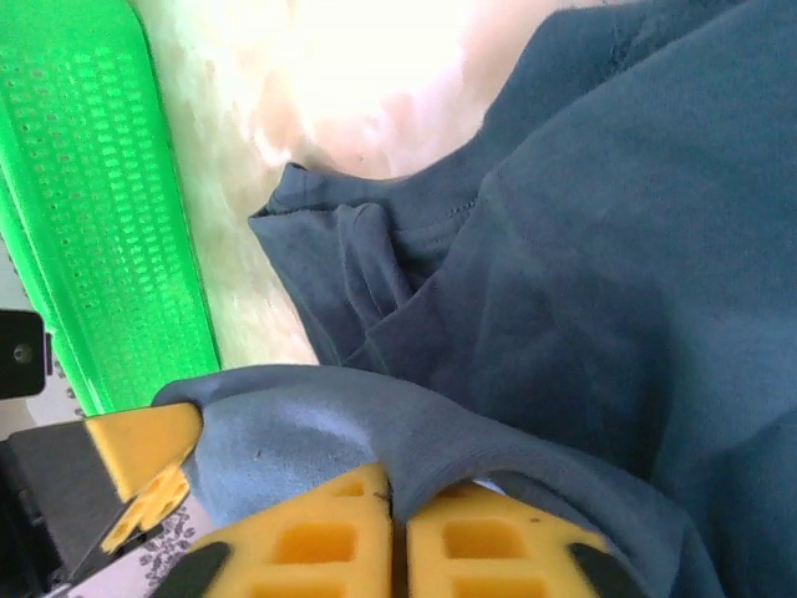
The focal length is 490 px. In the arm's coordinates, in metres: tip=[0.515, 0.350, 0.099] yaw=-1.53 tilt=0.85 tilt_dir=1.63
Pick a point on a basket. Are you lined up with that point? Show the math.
Basket: at (92, 214)
Spot straight below the gripper: (578, 364)
Offset right in the image ≈ -0.284 m
Offset up in the image ≈ -0.008 m (as if seen from straight overhead; perspective puts the point's pixel above the landing spot)
Image right, in the arm's axes = (cos(yaw), sin(yaw)) = (cos(-1.53), sin(-1.53)) = (0.041, -0.999)
Image up, in the arm's axes = (-sin(yaw), cos(yaw)) = (0.999, 0.041)
Move = offset right · image right + offset up · image up = -0.284 · (0.041, -0.999) + (-0.008) · (0.999, 0.041) = (-0.020, 0.283) m
Target = tip + move = (0.515, 0.350) + (-0.020, 0.283) = (0.495, 0.633) m
Distance to move = √((-0.020)² + 0.283²) = 0.284 m
Lined up (within 0.02 m)? 0.284 ≥ 0.02, so no
